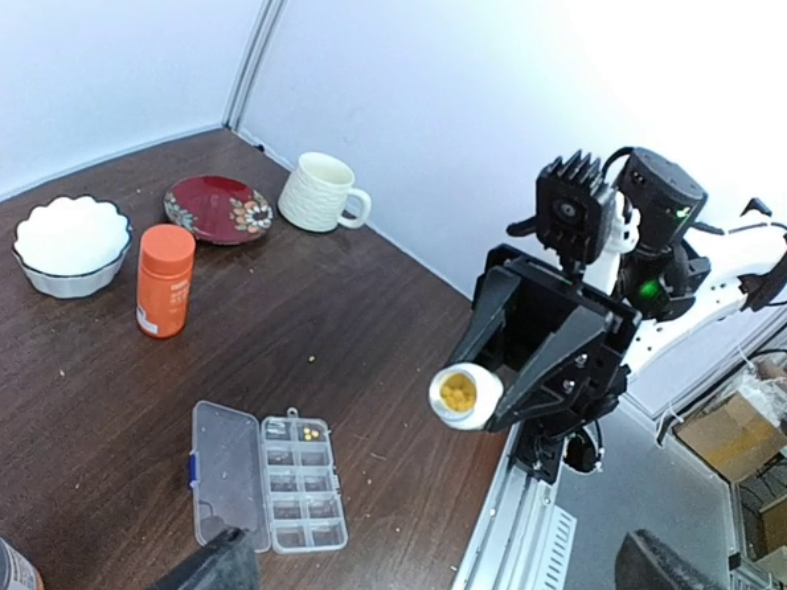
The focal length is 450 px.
**Taking max over x of the image's centre point and the blue rectangular latch, which would be picked, the object or the centre?
Options: the object | the centre**
the centre

**Would a sideways shift to the camera's left take the gripper toward or away from the blue rectangular latch?
Options: toward | away from**
toward

**A caption banner slides in from one edge of the photo. From which edge, bottom or top, must it come to cover the orange bottle near (x=167, y=245) before the blue rectangular latch?
Options: bottom | top**
top

